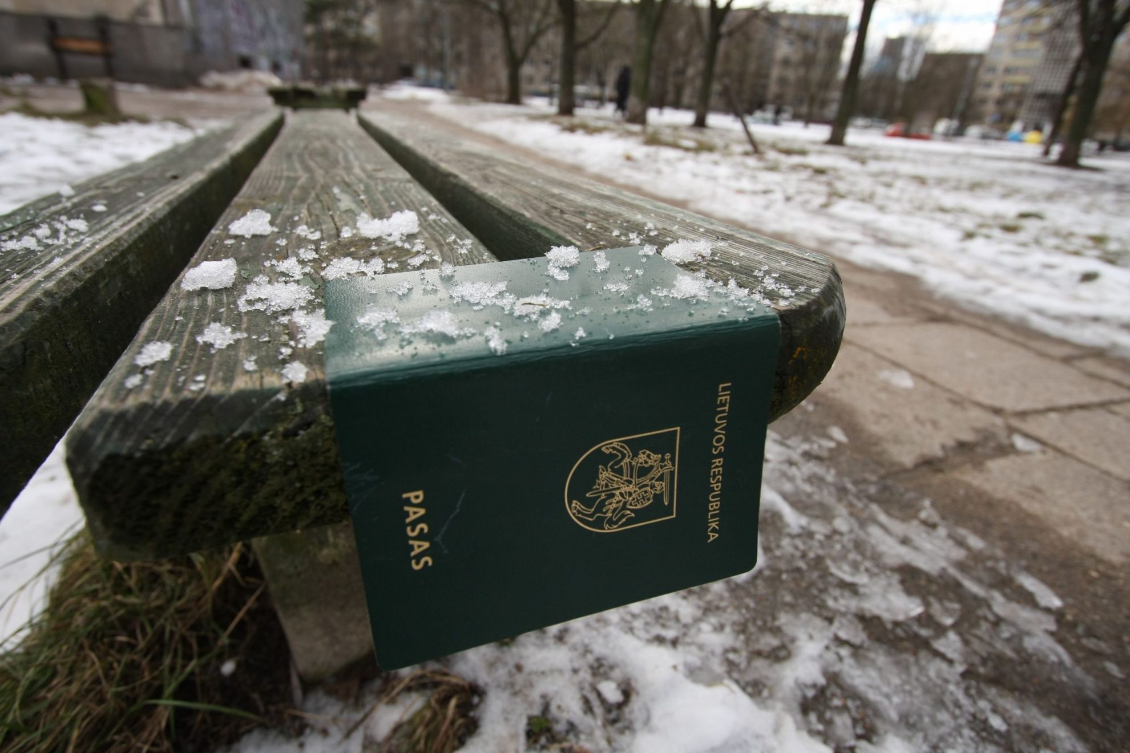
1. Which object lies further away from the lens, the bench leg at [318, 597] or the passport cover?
bench leg
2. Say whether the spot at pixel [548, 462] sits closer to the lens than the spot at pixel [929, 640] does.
Yes
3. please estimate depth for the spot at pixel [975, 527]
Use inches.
17.6
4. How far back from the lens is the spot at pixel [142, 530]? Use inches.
6.3
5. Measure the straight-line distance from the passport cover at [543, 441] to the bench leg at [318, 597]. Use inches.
8.3
